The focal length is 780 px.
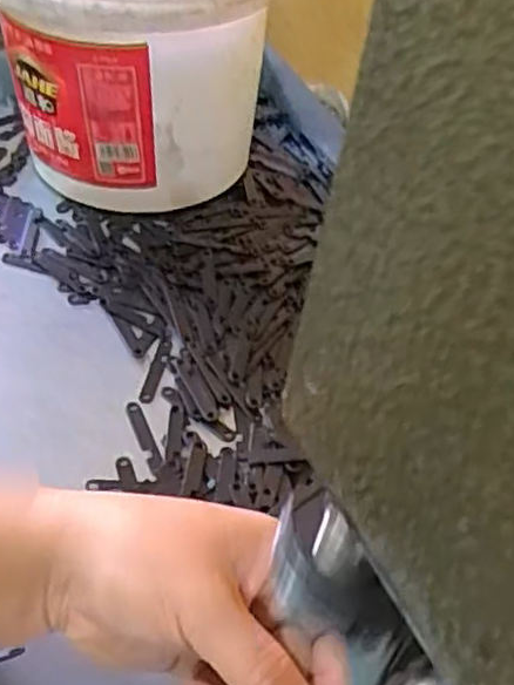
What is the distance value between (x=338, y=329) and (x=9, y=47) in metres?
0.47

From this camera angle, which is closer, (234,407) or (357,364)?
(357,364)

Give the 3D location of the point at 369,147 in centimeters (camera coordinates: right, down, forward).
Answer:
(1.1, -2.0, 8.3)

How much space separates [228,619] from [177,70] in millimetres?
342

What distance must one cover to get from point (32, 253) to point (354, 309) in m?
0.45

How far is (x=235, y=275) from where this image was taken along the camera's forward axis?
0.51 metres

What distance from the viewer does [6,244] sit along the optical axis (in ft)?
1.70

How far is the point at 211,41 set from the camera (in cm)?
47.3

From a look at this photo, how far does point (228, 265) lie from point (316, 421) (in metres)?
0.41

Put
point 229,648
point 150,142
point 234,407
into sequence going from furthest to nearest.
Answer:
point 150,142, point 234,407, point 229,648

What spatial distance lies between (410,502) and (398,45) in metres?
0.05

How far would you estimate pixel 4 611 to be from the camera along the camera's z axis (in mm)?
269

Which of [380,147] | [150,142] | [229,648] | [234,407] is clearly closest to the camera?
[380,147]

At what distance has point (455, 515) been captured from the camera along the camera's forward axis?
8.1 centimetres

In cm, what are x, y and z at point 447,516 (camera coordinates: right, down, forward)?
(2.0, 1.9, 8.3)

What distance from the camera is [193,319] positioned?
18.98 inches

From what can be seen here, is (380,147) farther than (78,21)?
No

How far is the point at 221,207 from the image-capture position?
22.30 inches

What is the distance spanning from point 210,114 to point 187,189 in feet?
0.18

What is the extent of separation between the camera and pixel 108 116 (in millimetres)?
499

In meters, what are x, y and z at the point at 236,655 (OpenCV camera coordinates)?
(-0.007, 0.100, 0.240)

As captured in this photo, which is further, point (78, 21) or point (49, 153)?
point (49, 153)

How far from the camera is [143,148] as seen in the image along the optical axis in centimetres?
51.5
